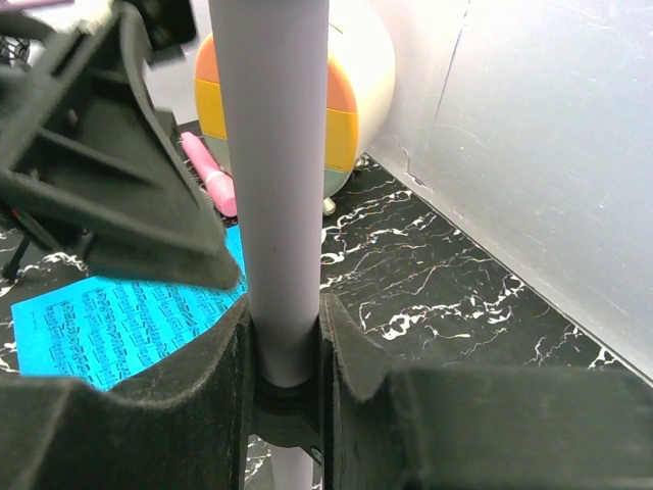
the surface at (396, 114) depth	70.3 cm
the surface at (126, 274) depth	20.4 cm
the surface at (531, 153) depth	52.9 cm
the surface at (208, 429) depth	7.4 cm
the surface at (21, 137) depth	15.3 cm
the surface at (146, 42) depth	20.3 cm
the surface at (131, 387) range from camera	6.8 cm
